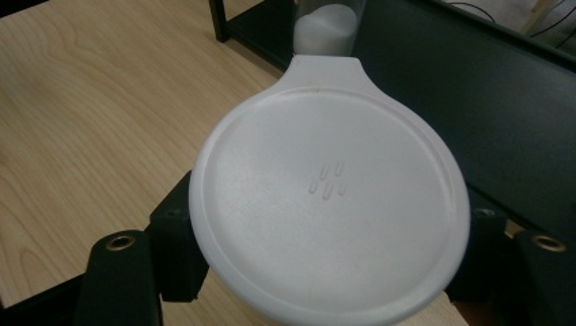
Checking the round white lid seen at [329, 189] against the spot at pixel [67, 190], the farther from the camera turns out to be the spot at pixel [67, 190].
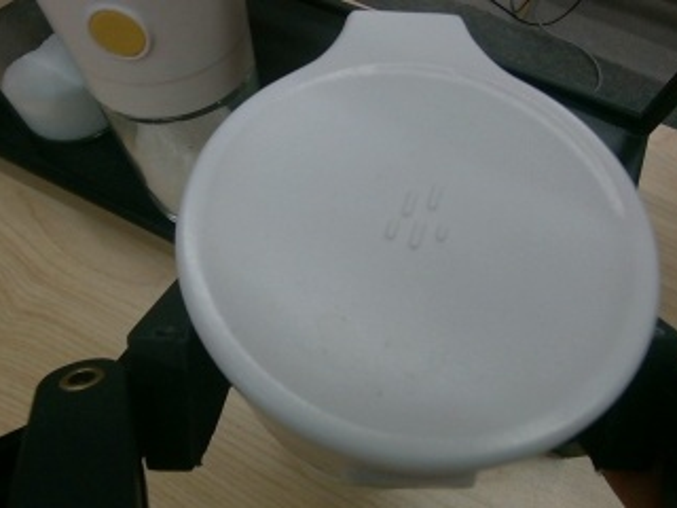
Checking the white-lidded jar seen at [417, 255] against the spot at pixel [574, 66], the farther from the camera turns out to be the spot at pixel [574, 66].
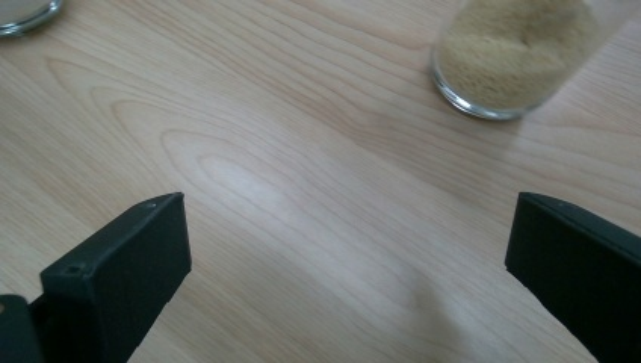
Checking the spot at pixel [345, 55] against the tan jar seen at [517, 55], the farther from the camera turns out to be the spot at pixel [345, 55].
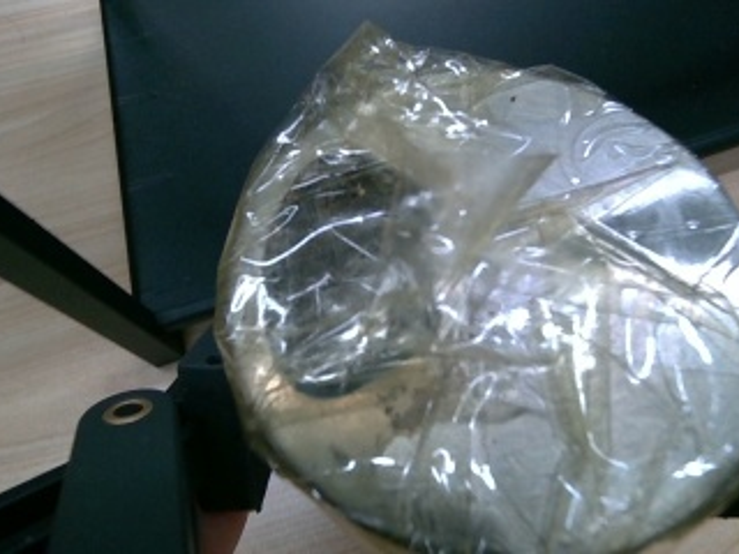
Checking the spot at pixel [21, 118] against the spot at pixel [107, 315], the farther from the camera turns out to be the spot at pixel [21, 118].
